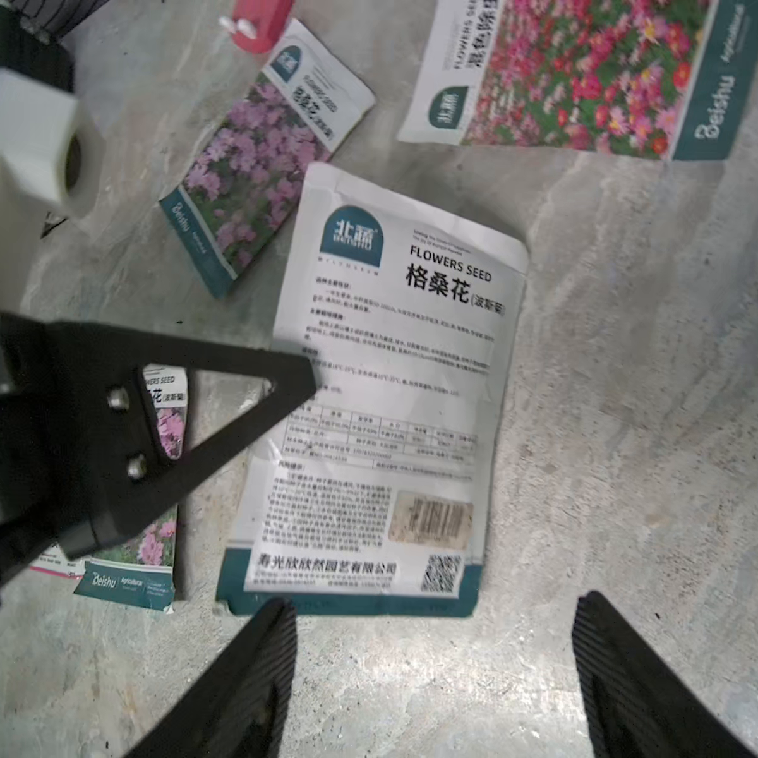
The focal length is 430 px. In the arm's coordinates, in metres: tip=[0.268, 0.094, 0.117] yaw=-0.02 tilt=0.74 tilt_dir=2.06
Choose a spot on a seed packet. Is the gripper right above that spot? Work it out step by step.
Seed packet: at (285, 127)
Spot straight below the gripper: (529, 531)
Error right in the picture ≈ -0.164 m
Error up in the picture ≈ 0.246 m
Picture right, in the arm's axes = (cos(yaw), sin(yaw)) = (cos(-0.02), sin(-0.02)) = (1.000, -0.020)
Picture up, in the arm's axes = (-sin(yaw), cos(yaw)) = (0.020, 1.000)
Move = error right · picture right + error up · picture up = -0.164 · (1.000, -0.020) + 0.246 · (0.020, 1.000) = (-0.159, 0.249) m
New position = tip + move = (0.268, 0.094) + (-0.159, 0.249) = (0.109, 0.343) m
Distance to move = √((-0.159)² + 0.249²) = 0.295 m
Lined up (within 0.02 m)? 0.295 ≥ 0.02, so no
